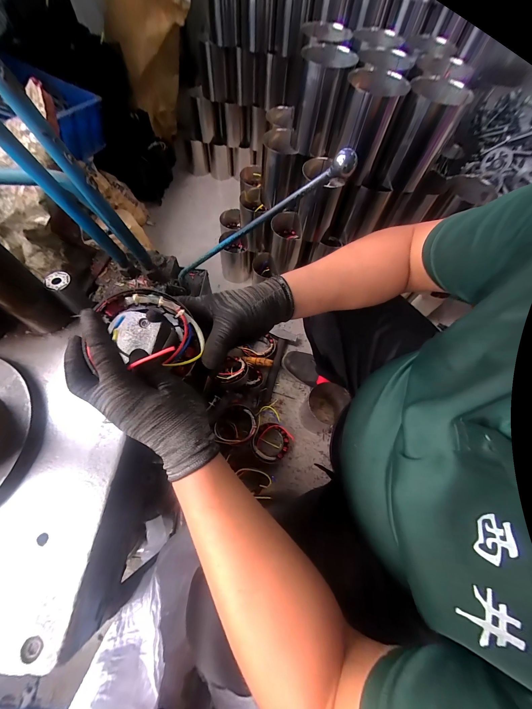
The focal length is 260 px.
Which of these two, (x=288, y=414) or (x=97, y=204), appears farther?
(x=288, y=414)

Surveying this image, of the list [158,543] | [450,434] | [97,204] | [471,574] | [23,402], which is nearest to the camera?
[471,574]

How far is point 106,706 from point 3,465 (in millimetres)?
300

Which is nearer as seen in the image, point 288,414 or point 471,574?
point 471,574

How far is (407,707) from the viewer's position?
16.8 centimetres

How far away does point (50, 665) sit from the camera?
27.3 centimetres

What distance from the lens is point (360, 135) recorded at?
0.57 meters

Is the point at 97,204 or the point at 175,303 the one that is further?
the point at 97,204

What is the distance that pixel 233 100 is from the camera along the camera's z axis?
1088 millimetres

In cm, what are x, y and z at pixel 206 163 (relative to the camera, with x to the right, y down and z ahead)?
(-30.3, -97.7, 130.9)

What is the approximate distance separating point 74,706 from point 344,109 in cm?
105.2

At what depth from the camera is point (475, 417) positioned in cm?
22.6

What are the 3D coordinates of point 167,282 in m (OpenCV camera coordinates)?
(-0.235, -0.174, 0.614)

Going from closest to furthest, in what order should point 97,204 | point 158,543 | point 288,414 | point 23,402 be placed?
point 23,402 → point 97,204 → point 158,543 → point 288,414

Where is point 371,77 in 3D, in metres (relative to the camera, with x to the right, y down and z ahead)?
(0.219, -0.577, 0.533)

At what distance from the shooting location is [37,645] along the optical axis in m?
0.28

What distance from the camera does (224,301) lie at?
311 mm

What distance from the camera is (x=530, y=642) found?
0.14 m

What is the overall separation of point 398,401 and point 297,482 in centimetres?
52.5

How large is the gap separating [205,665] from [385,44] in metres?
1.14

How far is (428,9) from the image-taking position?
0.80 meters

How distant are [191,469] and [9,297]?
1.205 ft

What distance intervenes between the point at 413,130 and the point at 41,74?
3.857 feet
